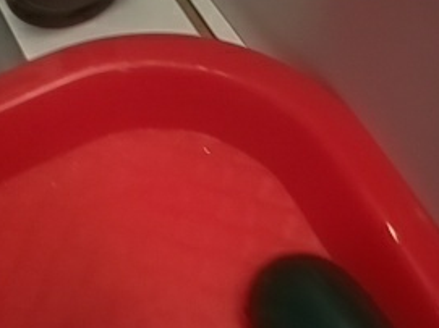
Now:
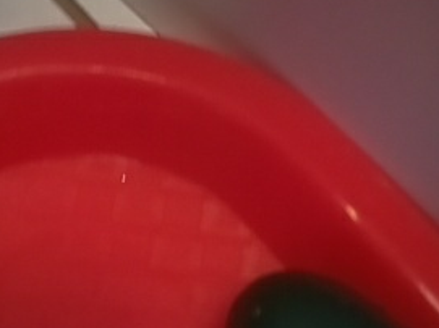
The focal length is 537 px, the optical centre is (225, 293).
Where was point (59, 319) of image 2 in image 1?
[145, 240]
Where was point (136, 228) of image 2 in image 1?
[211, 188]
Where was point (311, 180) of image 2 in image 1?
[343, 172]
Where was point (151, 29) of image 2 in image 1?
[243, 43]
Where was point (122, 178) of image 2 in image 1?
[205, 150]
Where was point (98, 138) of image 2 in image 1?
[195, 118]
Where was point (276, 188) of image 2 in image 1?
[317, 174]
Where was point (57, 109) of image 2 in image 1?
[171, 92]
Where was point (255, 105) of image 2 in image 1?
[312, 113]
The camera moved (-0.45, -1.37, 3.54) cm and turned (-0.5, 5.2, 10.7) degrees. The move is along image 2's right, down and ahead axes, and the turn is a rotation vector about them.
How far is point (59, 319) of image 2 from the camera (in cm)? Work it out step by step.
Same point in image 1: (145, 240)
Lens distortion: small
Corrected for the turn = (145, 240) rotated by (0.5, -5.2, -10.7) degrees = (85, 255)
Disparity in y = 255 − 319 = -64 px
Pixels from centre = 255 − 293 = -38 px
Depth = (focal length × move down − pixels from centre × move ahead) / disparity = (537 × (-1.37) − (-38) × 3.54) / (-64) = (-735.69 − (-134.52)) / (-64) = -601.17 / (-64) = 9.4 cm
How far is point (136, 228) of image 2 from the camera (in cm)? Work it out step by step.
Same point in image 1: (211, 188)
Lens distortion: small
Corrected for the turn = (211, 188) rotated by (0.5, -5.2, -10.7) degrees = (142, 191)
Disparity in y = 191 − 228 = -37 px
Pixels from centre = 191 − 293 = -102 px
Depth = (focal length × move down − pixels from centre × move ahead) / disparity = (537 × (-1.37) − (-102) × 3.54) / (-37) = (-735.69 − (-361.08)) / (-37) = -374.61 / (-37) = 10.1 cm
